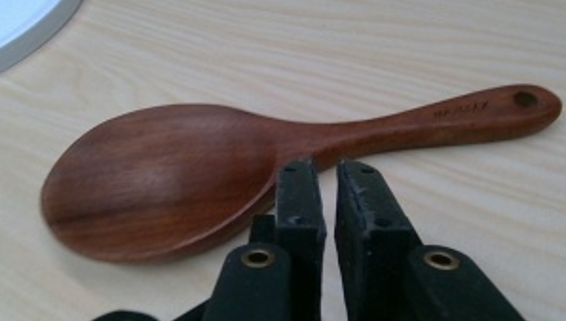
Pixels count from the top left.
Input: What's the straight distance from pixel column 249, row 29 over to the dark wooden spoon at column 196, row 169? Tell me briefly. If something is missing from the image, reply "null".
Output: I'd say 11.5 cm.
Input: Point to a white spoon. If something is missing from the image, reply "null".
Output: null
